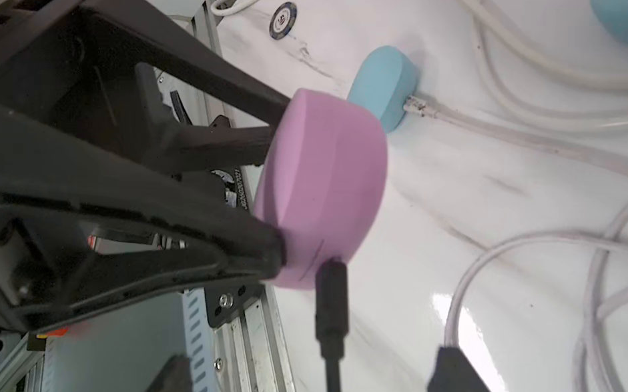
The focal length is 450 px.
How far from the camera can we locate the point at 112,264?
126 mm

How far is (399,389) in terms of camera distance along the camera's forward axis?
0.280 metres

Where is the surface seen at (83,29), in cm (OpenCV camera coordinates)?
(-7.0, -4.7, 12.8)

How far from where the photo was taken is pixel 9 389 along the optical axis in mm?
767

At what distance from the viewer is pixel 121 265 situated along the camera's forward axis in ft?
0.409

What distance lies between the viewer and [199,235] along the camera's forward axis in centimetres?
10.4

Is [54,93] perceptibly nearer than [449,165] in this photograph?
Yes

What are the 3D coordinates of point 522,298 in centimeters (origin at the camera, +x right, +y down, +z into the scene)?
(10.5, 4.7, 24.1)

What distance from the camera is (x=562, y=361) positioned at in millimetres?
223

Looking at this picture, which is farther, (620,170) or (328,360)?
(620,170)

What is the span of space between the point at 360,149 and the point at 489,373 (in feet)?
0.609

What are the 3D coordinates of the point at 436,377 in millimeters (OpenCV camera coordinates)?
(25, 34, 100)

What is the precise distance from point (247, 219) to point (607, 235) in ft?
0.618

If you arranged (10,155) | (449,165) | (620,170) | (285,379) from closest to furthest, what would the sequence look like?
(10,155), (620,170), (449,165), (285,379)

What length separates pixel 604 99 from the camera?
0.229 meters

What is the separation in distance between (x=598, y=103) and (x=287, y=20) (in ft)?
1.004

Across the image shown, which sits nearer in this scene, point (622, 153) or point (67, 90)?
point (67, 90)

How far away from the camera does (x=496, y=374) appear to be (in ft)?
0.798

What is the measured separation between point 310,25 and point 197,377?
12.74 inches

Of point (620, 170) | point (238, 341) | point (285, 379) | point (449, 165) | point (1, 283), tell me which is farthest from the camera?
point (238, 341)

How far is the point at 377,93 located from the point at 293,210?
21.9cm

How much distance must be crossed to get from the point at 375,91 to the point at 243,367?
0.235 m

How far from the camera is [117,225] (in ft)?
0.339
